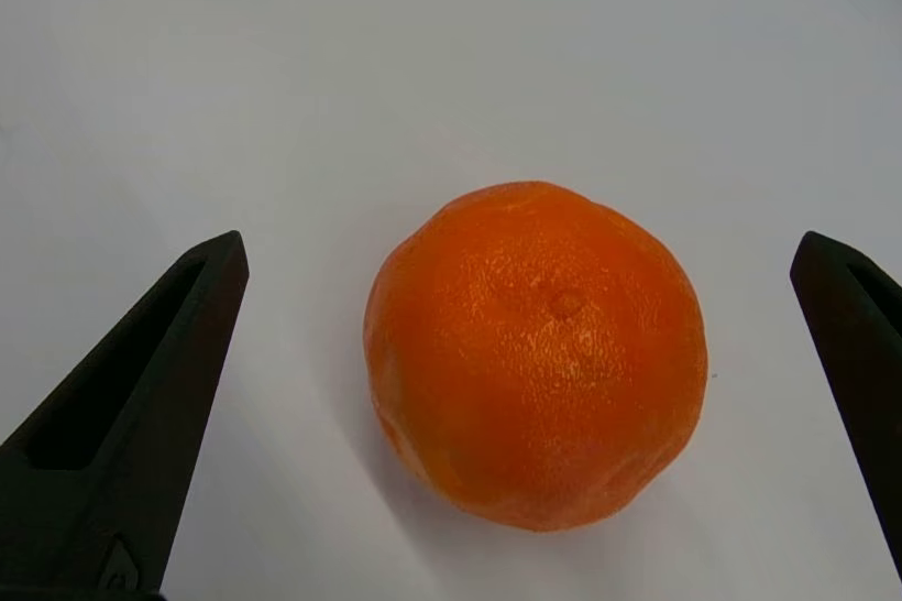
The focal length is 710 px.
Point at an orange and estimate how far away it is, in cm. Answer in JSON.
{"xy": [535, 323], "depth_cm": 13.9}
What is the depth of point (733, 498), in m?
0.20
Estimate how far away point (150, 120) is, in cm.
23.2
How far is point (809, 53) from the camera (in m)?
0.28
